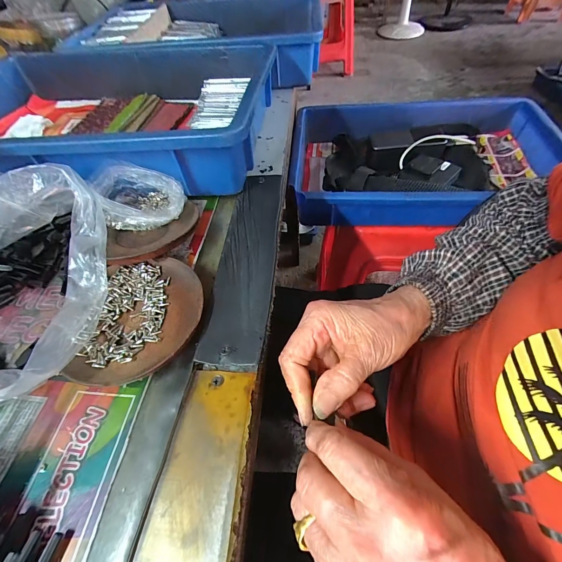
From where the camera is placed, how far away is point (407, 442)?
257mm

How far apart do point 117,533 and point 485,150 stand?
756 millimetres

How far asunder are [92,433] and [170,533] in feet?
0.273

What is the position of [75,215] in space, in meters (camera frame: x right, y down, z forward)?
(-0.197, -0.063, 0.282)

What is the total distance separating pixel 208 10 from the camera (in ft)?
2.146

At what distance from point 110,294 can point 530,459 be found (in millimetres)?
315

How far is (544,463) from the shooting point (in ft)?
0.541

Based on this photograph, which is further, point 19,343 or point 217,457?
point 19,343

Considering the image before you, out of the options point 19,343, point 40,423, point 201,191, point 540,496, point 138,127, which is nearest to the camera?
point 540,496

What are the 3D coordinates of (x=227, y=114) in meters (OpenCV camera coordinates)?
(-0.078, -0.241, 0.425)

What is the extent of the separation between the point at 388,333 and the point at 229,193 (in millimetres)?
221

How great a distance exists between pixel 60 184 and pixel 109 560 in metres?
0.298

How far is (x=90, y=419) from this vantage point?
20.2cm

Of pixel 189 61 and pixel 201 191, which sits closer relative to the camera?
pixel 201 191

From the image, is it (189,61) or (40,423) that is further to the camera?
(189,61)

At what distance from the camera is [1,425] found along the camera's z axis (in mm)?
204

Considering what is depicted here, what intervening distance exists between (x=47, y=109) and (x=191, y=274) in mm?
501

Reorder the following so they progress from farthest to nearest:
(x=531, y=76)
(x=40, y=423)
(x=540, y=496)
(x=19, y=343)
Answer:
(x=531, y=76) > (x=19, y=343) > (x=40, y=423) > (x=540, y=496)

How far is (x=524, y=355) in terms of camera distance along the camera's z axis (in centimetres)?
18.5

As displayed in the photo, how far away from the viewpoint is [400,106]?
574 mm

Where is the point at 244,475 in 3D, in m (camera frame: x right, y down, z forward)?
(-0.022, 0.120, 0.182)

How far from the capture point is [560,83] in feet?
4.968

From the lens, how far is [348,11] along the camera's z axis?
2.137m
